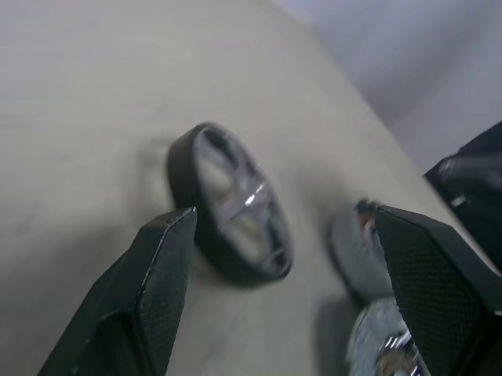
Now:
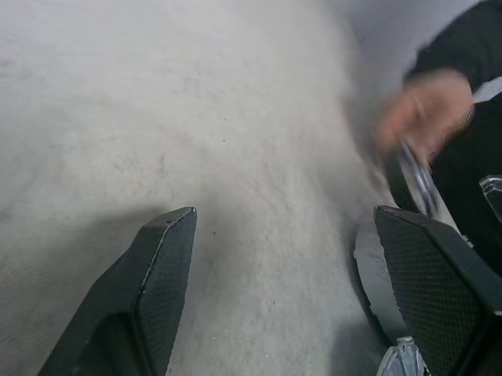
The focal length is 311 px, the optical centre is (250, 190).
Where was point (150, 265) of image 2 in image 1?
on the gripper
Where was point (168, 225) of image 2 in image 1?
on the gripper
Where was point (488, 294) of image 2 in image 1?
on the gripper
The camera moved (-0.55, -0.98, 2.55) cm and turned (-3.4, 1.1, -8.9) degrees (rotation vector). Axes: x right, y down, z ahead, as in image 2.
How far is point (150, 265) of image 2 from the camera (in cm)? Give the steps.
Same point in image 1: it moves with the camera, so can't triangulate
Depth ~ 6.4 cm
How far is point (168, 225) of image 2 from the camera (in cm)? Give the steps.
Same point in image 1: it moves with the camera, so can't triangulate
Depth ~ 7.6 cm
